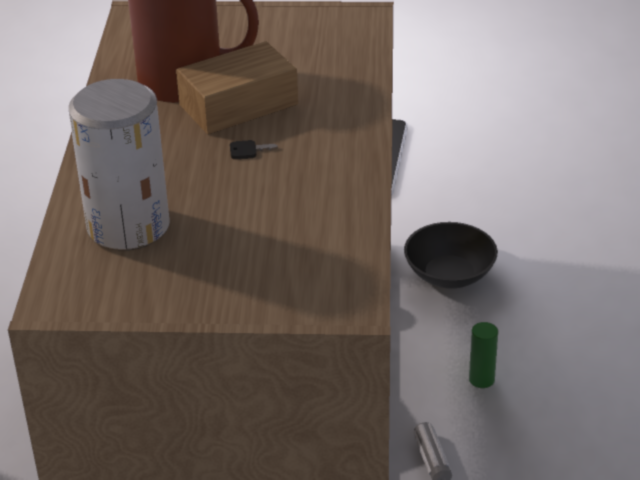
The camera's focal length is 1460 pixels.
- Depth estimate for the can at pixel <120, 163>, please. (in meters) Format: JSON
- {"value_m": 1.09}
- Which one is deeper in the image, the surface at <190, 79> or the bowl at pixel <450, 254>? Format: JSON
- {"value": "bowl at pixel <450, 254>"}
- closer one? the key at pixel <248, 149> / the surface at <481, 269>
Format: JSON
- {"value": "key at pixel <248, 149>"}
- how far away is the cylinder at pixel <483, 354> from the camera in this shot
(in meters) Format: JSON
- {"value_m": 1.42}
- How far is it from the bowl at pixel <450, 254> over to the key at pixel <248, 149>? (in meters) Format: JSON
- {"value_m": 0.43}
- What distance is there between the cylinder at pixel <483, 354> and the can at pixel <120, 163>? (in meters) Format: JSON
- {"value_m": 0.49}
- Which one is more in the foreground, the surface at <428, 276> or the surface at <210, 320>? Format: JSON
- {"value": "surface at <210, 320>"}
